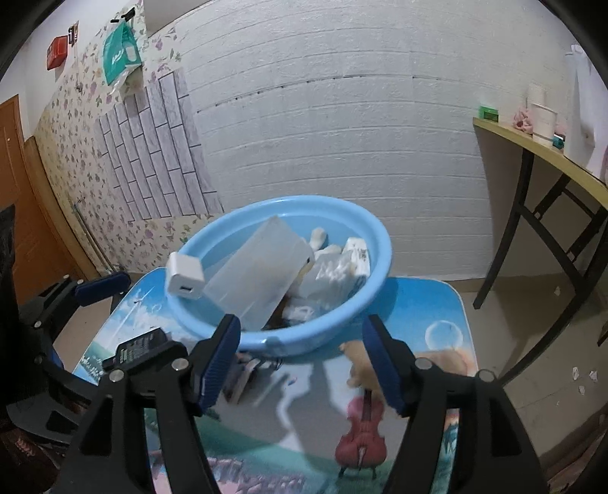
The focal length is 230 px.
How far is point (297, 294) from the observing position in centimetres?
22.2

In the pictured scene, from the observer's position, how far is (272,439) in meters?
0.166

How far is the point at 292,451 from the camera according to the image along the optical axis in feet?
0.506

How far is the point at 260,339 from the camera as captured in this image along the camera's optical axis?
0.155 m

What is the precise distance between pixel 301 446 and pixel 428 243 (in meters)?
0.798

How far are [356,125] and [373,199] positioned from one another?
243mm

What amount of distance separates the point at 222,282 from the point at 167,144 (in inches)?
31.68

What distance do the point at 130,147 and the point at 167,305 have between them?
840 millimetres

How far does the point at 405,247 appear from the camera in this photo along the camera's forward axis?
2.634 ft

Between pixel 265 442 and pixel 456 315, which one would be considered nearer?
pixel 265 442

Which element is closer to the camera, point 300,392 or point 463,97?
point 300,392

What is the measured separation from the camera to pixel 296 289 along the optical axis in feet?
0.724

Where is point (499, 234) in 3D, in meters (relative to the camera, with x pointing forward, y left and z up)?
(0.660, -0.768, 0.083)

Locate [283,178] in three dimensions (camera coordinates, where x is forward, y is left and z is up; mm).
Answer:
(728, 58, 251)

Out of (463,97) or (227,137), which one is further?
(227,137)

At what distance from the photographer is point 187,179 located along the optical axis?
78.9 cm

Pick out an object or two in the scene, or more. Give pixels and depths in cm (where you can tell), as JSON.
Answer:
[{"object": "charger", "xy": [185, 279], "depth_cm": 20.4}, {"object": "thin white stick", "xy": [239, 383], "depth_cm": 19.6}, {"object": "clear box", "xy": [255, 274]}]

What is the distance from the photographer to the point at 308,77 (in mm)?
509
